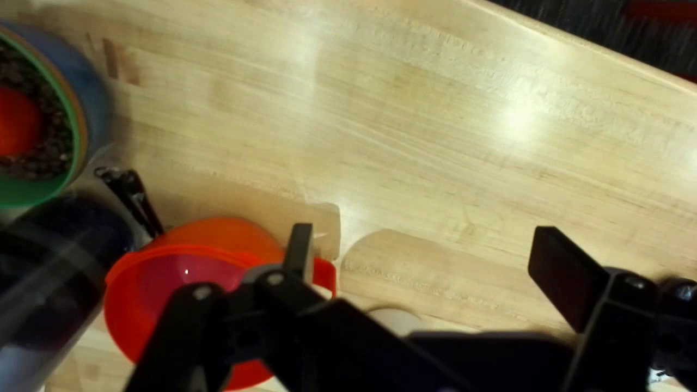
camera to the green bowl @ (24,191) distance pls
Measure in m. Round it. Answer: 0.28 m
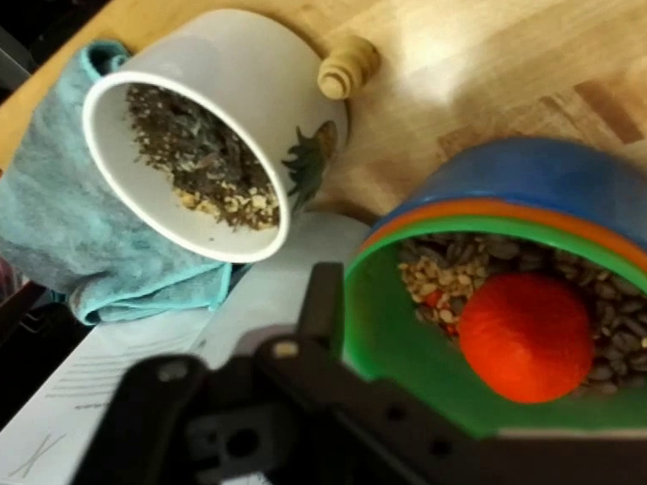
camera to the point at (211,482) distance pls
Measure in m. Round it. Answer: 0.11 m
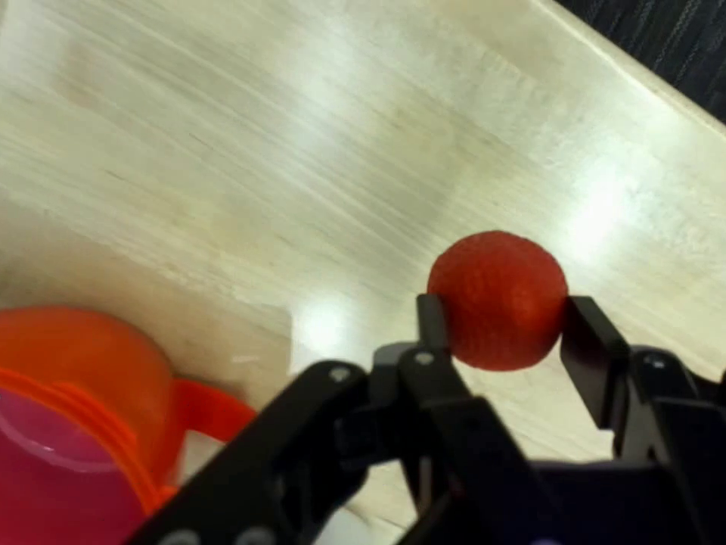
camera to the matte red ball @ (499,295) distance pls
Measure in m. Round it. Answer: 0.15 m
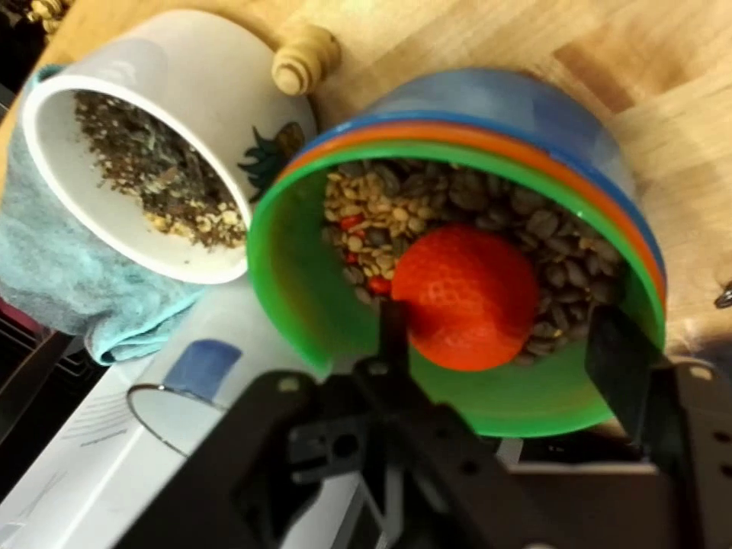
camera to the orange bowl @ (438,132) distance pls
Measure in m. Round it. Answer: 0.11 m
